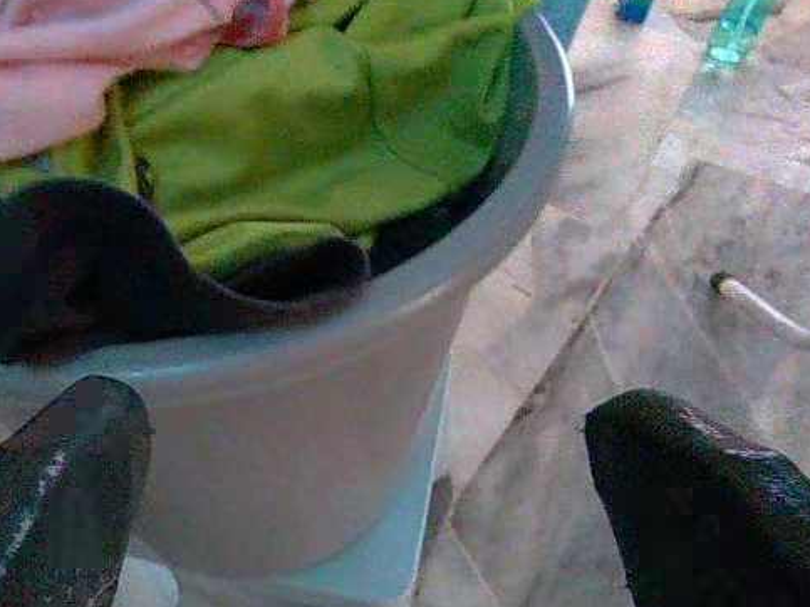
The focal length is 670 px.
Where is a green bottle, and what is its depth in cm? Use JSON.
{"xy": [750, 7], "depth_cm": 109.4}
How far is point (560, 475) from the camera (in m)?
0.767
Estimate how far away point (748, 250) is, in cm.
93.7
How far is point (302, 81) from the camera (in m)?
0.239
